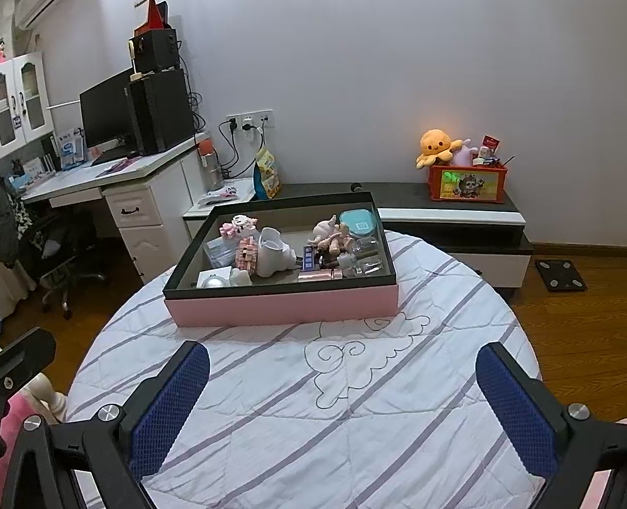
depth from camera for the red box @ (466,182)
1173 millimetres
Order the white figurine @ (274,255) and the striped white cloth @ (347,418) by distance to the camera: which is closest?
the striped white cloth
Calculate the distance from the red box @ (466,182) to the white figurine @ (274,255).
1050 millimetres
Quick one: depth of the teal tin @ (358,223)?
462 millimetres
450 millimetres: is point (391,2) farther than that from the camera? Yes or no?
yes
